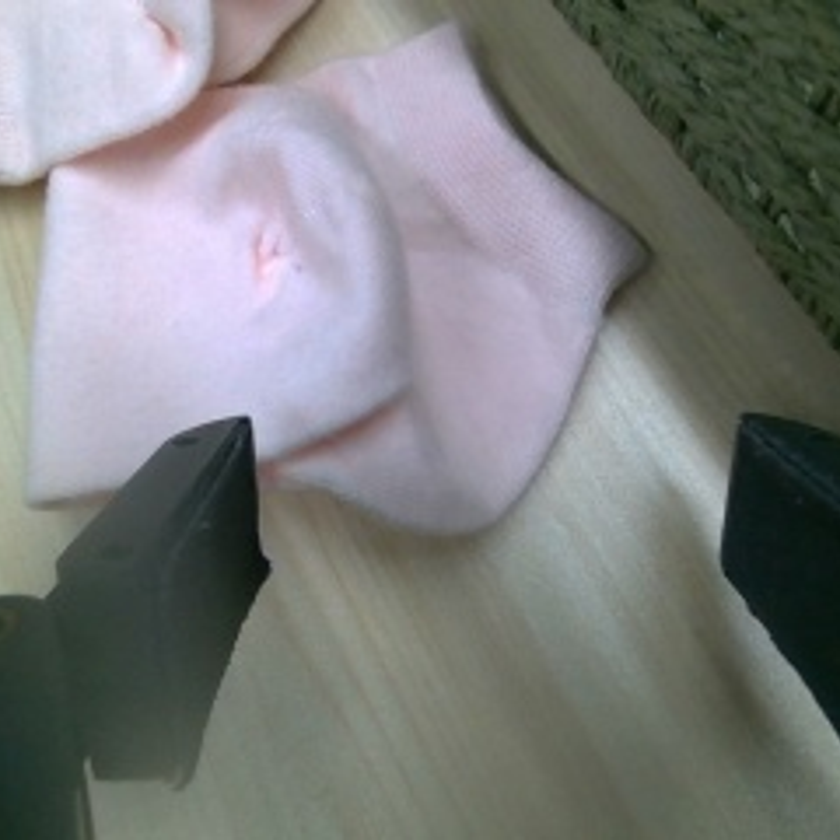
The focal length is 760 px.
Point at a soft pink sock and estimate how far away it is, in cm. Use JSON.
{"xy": [523, 253], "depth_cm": 13.5}
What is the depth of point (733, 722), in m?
0.112
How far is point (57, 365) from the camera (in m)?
0.131
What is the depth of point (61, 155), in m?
0.147
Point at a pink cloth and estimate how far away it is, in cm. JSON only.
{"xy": [397, 372], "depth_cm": 12.5}
